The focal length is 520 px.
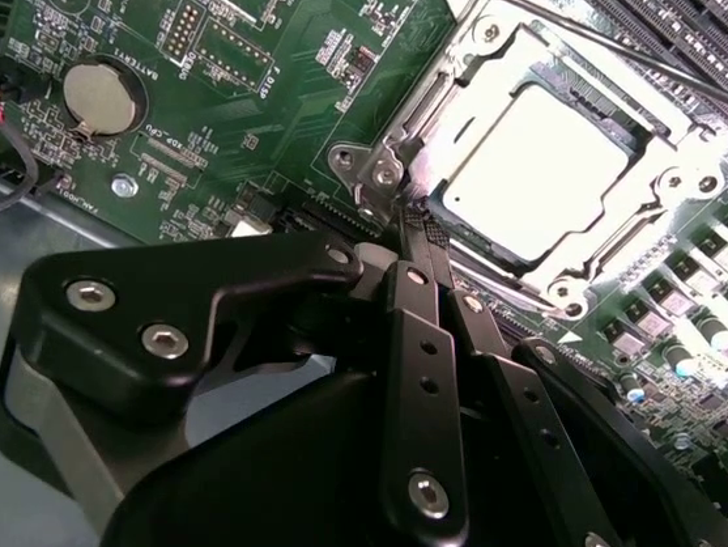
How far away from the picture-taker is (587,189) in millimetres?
148

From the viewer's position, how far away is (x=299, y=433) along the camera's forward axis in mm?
75

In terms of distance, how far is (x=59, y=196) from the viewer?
167 millimetres

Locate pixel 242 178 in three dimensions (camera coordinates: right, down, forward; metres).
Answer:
(-0.037, -0.029, 0.160)

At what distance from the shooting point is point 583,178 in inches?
5.75

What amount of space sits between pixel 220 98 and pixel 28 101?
0.170 ft

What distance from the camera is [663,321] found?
17.1cm

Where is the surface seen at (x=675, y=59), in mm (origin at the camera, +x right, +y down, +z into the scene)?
(82, -56, 133)

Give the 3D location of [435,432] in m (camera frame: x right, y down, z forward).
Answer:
(0.010, 0.023, 0.075)

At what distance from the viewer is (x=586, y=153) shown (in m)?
0.142

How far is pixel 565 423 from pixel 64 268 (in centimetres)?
9.6

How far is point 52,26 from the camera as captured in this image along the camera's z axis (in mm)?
140

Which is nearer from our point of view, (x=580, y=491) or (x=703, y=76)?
(x=580, y=491)

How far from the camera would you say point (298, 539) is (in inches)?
2.41

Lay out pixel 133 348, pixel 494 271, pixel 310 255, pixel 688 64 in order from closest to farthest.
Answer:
pixel 133 348
pixel 310 255
pixel 688 64
pixel 494 271

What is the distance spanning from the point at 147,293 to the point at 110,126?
91 mm

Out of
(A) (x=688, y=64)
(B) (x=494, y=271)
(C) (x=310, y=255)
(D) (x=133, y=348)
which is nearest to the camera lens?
(D) (x=133, y=348)

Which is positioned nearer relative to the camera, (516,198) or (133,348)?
(133,348)

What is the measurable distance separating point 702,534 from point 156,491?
8.2 cm

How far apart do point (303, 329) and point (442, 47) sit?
0.082 metres

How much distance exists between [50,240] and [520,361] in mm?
143

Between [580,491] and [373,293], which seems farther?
[373,293]

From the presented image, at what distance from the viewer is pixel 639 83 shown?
13.8cm
